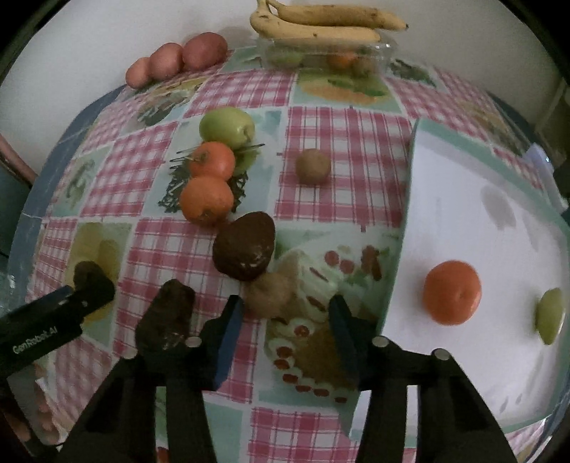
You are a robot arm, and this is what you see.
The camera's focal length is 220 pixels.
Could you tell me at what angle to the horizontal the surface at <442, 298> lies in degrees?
49
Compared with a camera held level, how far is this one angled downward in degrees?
67
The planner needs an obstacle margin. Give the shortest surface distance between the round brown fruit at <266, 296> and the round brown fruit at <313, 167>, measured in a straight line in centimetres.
7
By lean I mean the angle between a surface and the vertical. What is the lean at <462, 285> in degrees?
74
